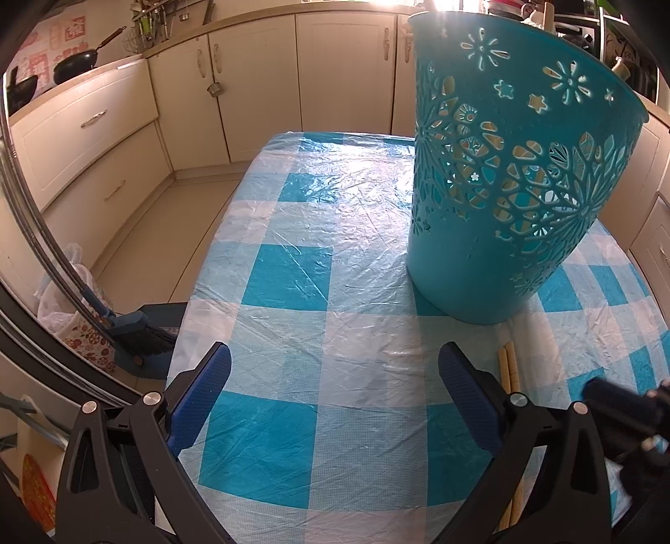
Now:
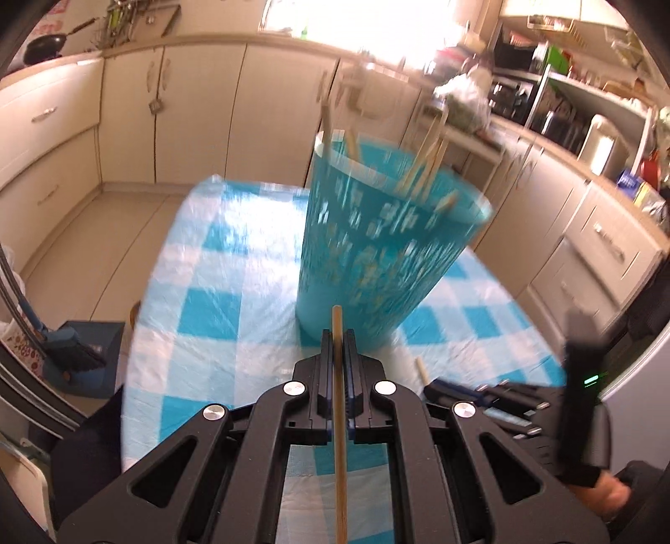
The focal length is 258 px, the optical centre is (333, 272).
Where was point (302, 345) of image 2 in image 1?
[419, 313]
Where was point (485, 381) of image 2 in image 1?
[620, 361]
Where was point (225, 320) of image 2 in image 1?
[309, 282]
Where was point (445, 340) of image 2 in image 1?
[581, 305]
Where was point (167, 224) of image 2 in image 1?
hidden
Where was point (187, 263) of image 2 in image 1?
[259, 217]
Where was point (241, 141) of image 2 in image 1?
[314, 109]
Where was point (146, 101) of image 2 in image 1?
[204, 86]
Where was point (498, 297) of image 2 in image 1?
[618, 257]
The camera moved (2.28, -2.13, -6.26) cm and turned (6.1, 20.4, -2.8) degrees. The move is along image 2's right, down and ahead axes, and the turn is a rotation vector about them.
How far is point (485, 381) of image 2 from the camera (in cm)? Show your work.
Same point in image 1: (620, 361)
Lens distortion: too large to triangulate
Depth ≈ 23.3 cm
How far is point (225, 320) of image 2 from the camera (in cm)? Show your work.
Same point in image 1: (309, 282)
Lens distortion: too large to triangulate
Depth ≈ 21.3 cm
